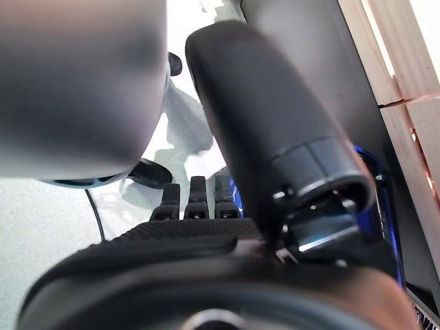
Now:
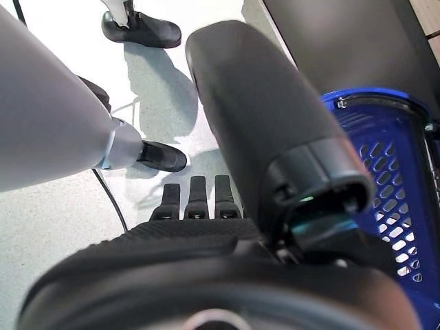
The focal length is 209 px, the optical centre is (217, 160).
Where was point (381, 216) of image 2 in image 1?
hidden
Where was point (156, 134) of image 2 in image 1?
[147, 152]
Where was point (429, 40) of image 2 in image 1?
[380, 109]
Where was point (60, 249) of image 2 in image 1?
[34, 254]
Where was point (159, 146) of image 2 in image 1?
[148, 163]
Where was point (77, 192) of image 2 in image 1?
[61, 198]
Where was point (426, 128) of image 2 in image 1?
[377, 178]
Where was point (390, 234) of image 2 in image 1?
hidden
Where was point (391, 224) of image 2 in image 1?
hidden
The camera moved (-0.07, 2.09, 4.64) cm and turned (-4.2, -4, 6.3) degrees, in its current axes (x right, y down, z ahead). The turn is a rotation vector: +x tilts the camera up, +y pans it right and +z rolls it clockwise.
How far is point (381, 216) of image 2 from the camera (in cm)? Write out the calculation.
Match in image 1: hidden, so can't triangulate
Estimated depth ≈ 41.2 cm
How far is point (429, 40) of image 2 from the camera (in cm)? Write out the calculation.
Match in image 1: (380, 109)
Lens distortion: too large to triangulate
Estimated depth ≈ 28.1 cm
